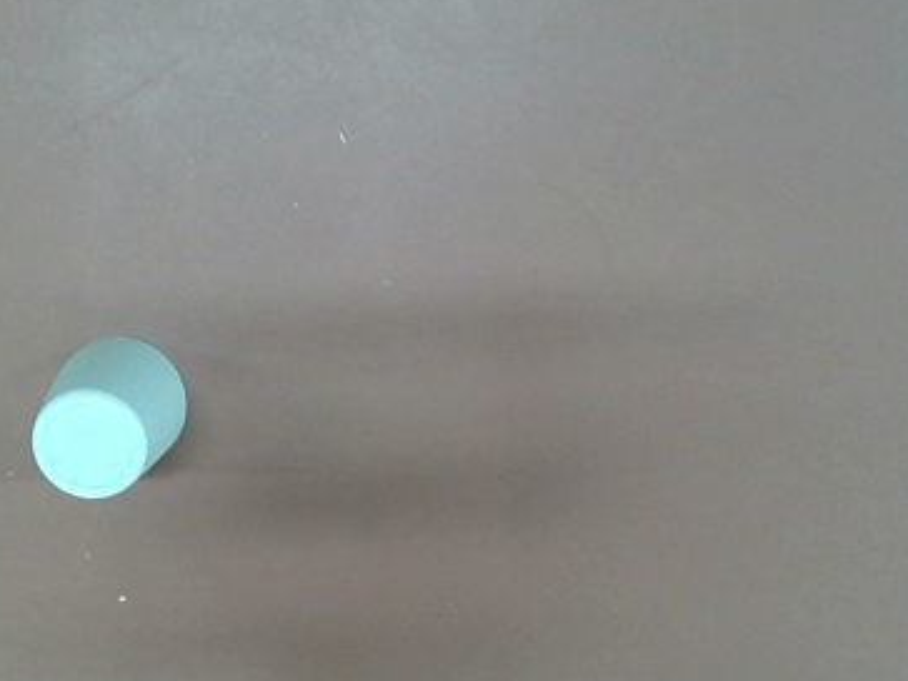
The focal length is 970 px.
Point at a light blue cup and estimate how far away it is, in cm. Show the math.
Location: (113, 416)
Endpoints: (60, 371), (154, 464)
Size in the image = sqrt((154 - 60)^2 + (464 - 371)^2) = 132 px
Physical size: about 6.8 cm
Distance from the camera = focal length * physical size / size in the image = 970 * 6.8 / 132 = 50.0 cm
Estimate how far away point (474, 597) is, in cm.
58.6
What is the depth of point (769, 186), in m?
0.517
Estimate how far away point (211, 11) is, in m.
0.491
